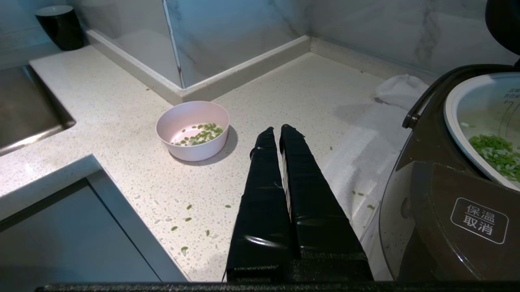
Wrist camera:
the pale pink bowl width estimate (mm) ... 116
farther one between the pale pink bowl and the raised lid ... pale pink bowl
